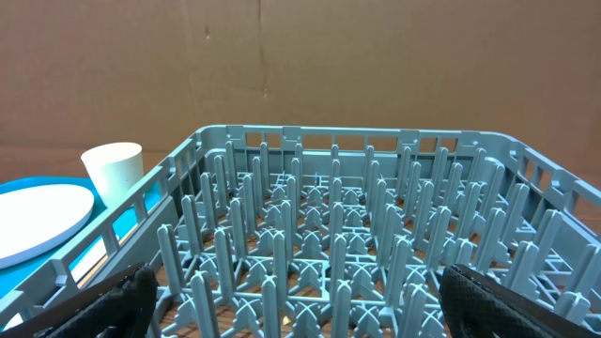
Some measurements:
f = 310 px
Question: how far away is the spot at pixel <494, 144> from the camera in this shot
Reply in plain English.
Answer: I'd estimate 46.4 centimeters.

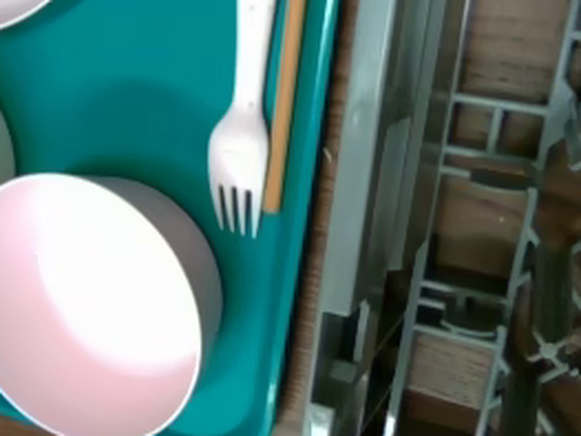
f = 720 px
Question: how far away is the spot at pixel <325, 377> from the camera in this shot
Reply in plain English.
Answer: I'd estimate 20.7 centimeters.

